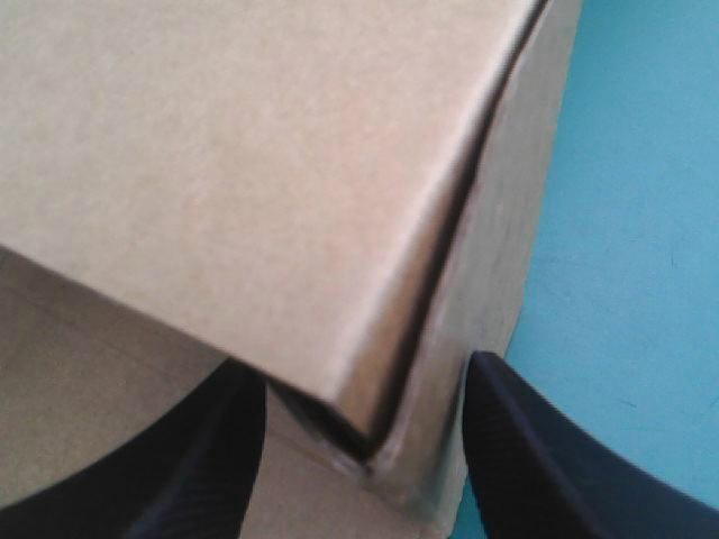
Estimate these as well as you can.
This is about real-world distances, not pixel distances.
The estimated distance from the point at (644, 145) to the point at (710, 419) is 125 mm.
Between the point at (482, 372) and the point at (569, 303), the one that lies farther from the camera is the point at (569, 303).
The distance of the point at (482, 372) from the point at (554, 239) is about 167 mm.
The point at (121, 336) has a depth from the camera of 291 mm.
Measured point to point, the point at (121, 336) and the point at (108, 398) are 31 mm apart.
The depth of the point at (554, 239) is 258 mm.
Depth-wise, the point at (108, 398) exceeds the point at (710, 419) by 61 mm.
